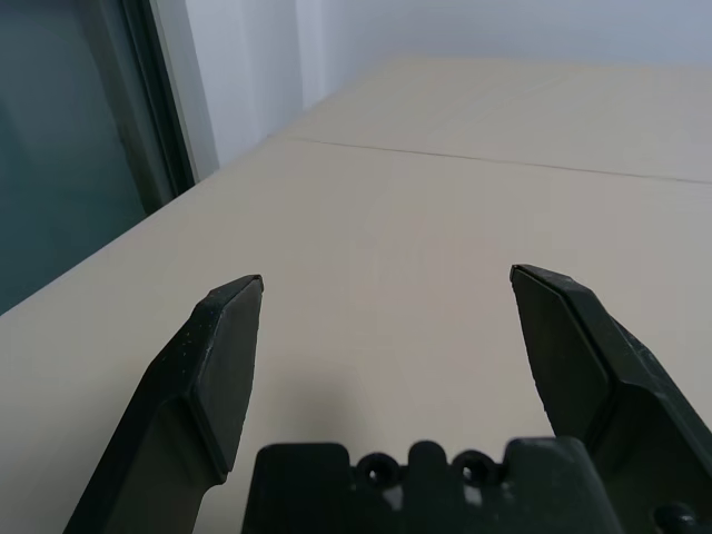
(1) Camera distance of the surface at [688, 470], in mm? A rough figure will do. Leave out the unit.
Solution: 67
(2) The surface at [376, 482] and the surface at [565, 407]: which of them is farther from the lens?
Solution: surface at [565, 407]
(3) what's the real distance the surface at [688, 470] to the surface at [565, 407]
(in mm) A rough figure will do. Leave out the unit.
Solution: 27
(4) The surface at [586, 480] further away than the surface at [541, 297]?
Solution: No.
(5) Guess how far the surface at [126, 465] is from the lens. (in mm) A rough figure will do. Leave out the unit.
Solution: 66
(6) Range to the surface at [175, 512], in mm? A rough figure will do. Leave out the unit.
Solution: 77
